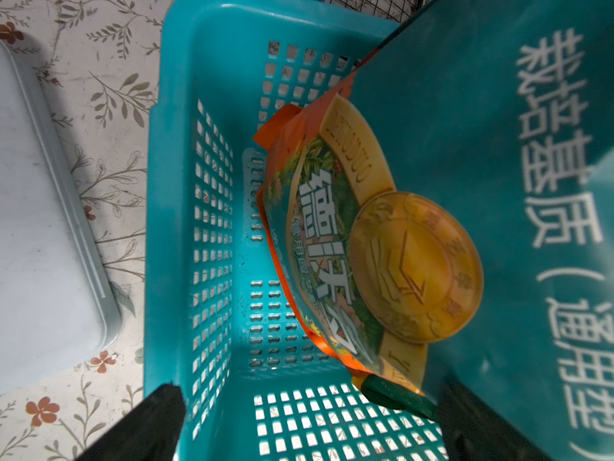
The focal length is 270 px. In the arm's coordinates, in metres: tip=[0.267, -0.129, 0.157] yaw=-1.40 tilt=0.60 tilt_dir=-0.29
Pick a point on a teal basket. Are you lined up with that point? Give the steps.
Teal basket: at (281, 423)
Where the gripper would land if it went straight down: (257, 314)
Error right in the picture ~ 0.013 m
Error up in the picture ~ -0.066 m
Picture right, in the arm's axes = (cos(yaw), sin(yaw)) = (cos(-1.40), sin(-1.40)) = (0.170, -0.985)
Picture up, in the arm's axes = (-sin(yaw), cos(yaw)) = (0.985, 0.170)
Move = error right * picture right + error up * picture up = 0.013 * (0.170, -0.985) + (-0.066) * (0.985, 0.170) = (-0.063, -0.024) m
New position = tip + move = (0.267, -0.129) + (-0.063, -0.024) = (0.204, -0.153) m
Distance to move = sqrt((-0.063)**2 + (-0.024)**2) = 0.067 m
Lined up (within 0.02 m)? 0.067 >= 0.02, so no
